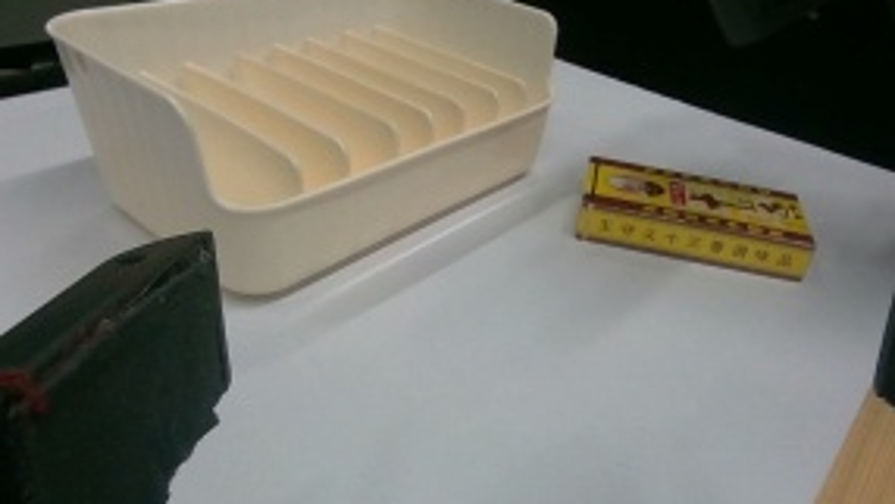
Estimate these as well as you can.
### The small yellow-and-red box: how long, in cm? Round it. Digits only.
12

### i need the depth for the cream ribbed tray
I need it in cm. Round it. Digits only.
34

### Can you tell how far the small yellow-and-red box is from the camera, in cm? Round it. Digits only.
35

